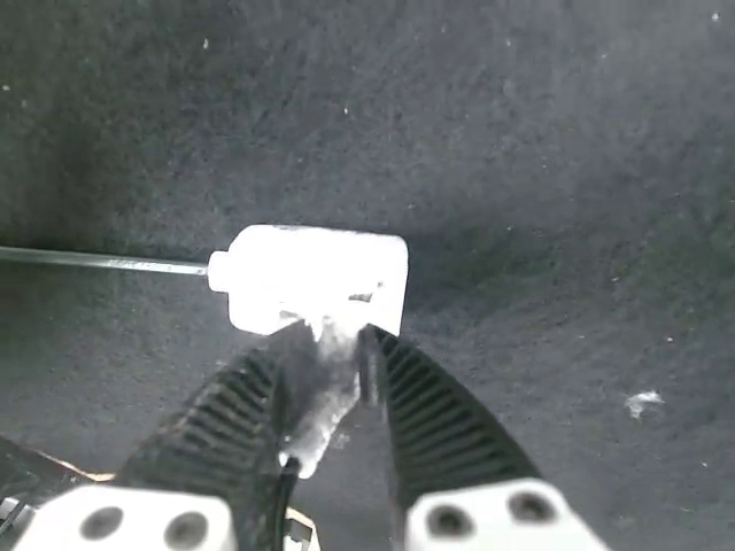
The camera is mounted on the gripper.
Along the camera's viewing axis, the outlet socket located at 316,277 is 13 centimetres out.
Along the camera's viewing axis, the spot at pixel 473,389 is 19 centimetres out.
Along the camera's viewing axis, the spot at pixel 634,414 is 18 centimetres out.
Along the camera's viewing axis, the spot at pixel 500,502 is 8 centimetres out.
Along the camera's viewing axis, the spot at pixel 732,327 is 16 centimetres out.
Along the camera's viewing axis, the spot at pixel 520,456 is 9 centimetres out.
